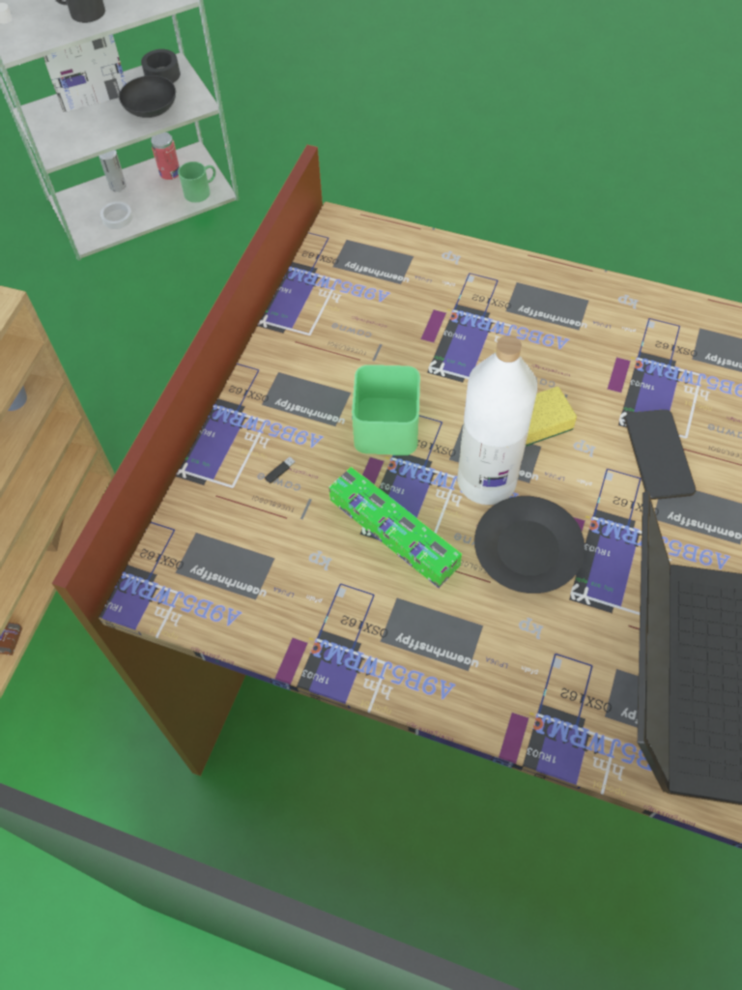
The USB stick at (279,470) lies at roughly 1.4 meters from the camera.
The box at (395,527) is at a depth of 1.3 meters.
In the real scene, the phone at (660,454) and the USB stick at (279,470) are separated by 0.6 meters, point to point.
In this image, the depth of the plate at (529,544) is roughly 1.3 meters.
